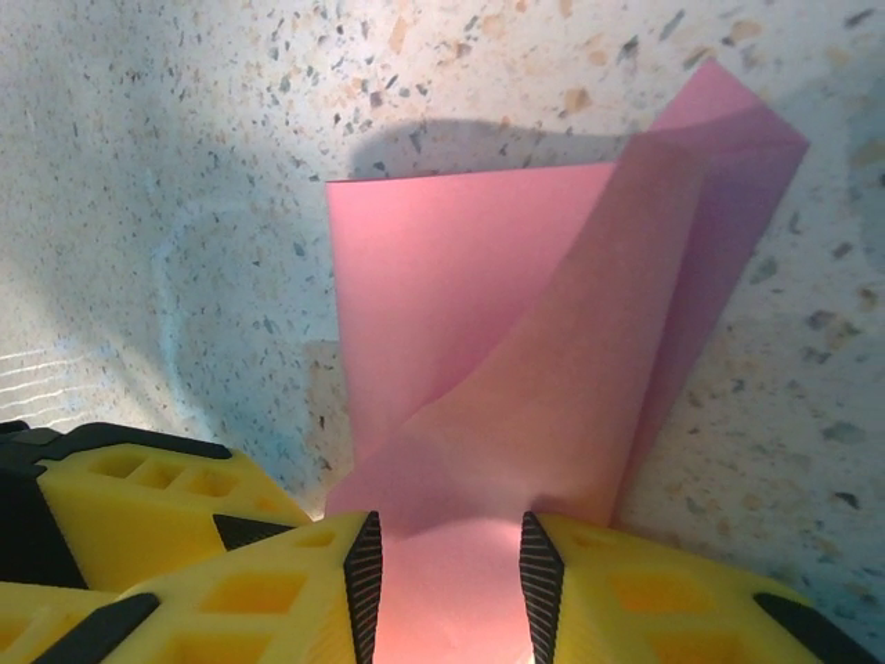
Question: State whether the pink paper sheet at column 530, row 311 appears left or right of the gripper. Tell me briefly.
Answer: Right, judging by the image.

Question: According to the camera on the gripper, do we move up or down to point at the pink paper sheet? Tell me briefly.
Answer: Shift up.

Question: find the forward offset of the pink paper sheet from the fingertips along the tool axis
Tell me briefly.
Answer: Around 0.8 cm to go.

